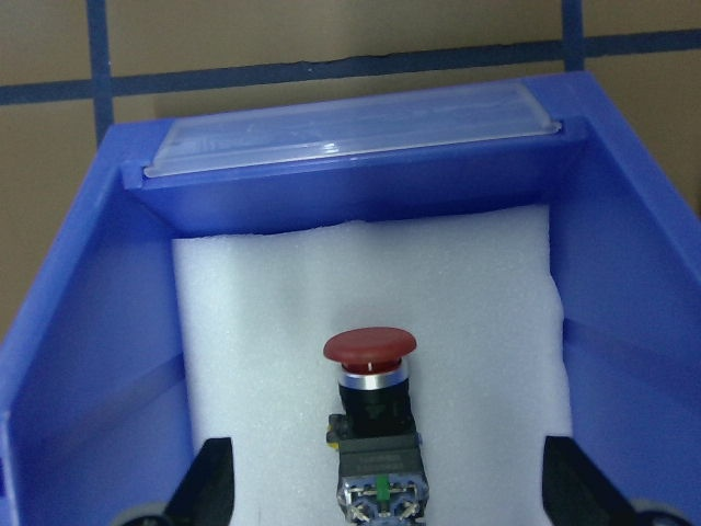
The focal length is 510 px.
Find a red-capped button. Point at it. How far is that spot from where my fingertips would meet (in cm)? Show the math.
Where the fingertips would meet: pixel (392, 447), depth: about 16.0 cm
Red-capped button: pixel (370, 350), depth: about 19.7 cm
Ahead = object depth - fingertip depth = 19.7 - 16.0 = 3.7 cm
Right of the fingertips: about -0.6 cm
Down from the fingertips: about -2.4 cm
Distance = sqrt(ahead^2 + right^2 + down^2) = sqrt(3.7^2 + (-0.6)^2 + (-2.4)^2) = 4.5 cm
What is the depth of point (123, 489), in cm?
17.6
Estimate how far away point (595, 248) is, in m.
0.188
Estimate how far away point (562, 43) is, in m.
0.252
